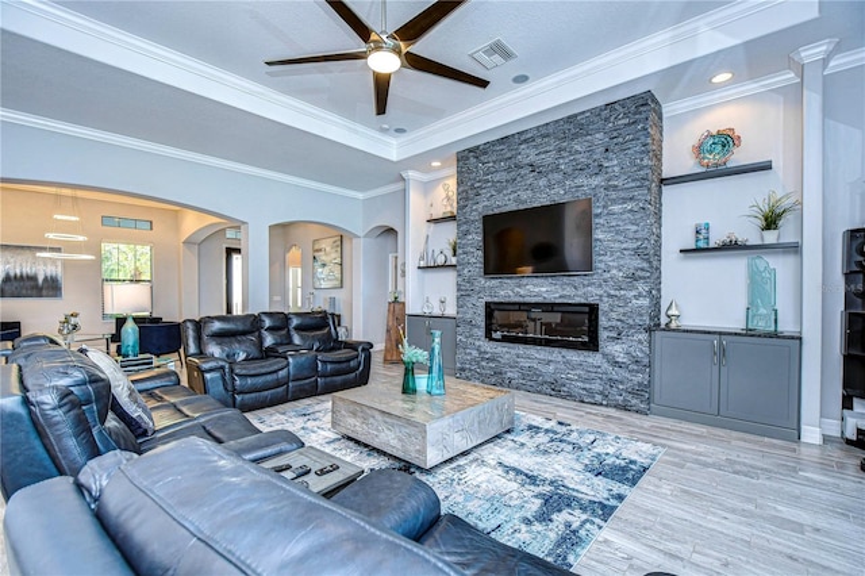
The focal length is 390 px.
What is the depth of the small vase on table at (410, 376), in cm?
321.1
